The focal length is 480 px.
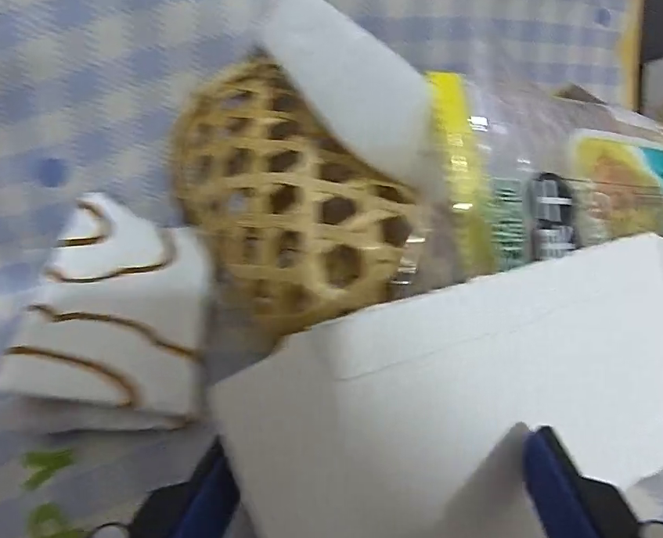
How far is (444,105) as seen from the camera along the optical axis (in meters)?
0.128

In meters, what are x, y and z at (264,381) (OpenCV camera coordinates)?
(-0.014, 0.023, 0.099)

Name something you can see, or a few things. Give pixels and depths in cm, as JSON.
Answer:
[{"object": "white box", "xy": [463, 387], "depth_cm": 10.5}, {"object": "woven basket", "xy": [290, 207], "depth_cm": 14.6}, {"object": "folded napkin", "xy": [110, 332], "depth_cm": 15.3}]

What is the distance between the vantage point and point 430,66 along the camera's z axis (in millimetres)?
267

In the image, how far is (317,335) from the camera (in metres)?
0.102

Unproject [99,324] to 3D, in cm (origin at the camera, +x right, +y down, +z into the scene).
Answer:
(-8.2, 1.8, 15.5)

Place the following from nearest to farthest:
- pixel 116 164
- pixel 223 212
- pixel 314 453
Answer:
pixel 314 453
pixel 223 212
pixel 116 164

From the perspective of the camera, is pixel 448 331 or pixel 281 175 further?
pixel 281 175

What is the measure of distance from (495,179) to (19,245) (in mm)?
216

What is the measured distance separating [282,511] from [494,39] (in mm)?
290

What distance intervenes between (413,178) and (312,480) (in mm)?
88

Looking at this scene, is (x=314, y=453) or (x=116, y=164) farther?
(x=116, y=164)

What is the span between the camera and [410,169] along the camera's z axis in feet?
0.453

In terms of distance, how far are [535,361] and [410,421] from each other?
0.035 metres

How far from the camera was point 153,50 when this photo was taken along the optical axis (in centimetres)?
18.6

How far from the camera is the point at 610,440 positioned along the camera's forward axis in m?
0.108

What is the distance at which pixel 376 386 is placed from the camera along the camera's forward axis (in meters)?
0.101

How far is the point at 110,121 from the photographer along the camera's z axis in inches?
7.62
